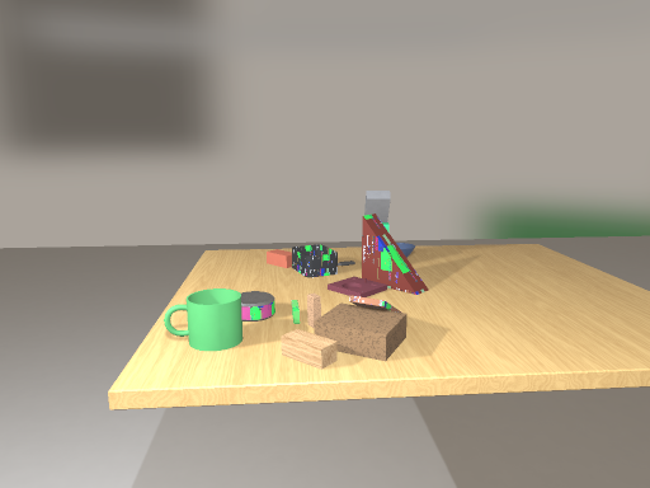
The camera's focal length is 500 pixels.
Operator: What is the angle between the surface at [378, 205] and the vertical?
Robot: Roughly 40 deg.
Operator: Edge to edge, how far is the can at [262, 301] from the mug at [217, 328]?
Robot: Roughly 1.8 in.
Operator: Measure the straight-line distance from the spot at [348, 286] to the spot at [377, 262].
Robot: Roughly 3.4 in.
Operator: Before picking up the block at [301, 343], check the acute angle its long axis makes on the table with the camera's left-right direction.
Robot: Roughly 39 deg.
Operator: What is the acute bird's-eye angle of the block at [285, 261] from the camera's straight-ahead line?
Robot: Roughly 48 deg.
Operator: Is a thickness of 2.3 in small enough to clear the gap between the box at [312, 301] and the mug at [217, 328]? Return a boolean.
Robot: True
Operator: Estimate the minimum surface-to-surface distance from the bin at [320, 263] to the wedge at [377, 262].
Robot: Roughly 3.4 in.
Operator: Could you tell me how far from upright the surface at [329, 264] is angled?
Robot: Roughly 0 deg.
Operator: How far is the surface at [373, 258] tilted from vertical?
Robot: Roughly 0 deg.
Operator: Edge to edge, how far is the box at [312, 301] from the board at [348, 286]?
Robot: Roughly 6.6 in.
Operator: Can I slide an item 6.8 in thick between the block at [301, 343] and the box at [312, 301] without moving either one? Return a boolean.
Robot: False
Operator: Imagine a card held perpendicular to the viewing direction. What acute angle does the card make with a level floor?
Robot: Roughly 78 deg.
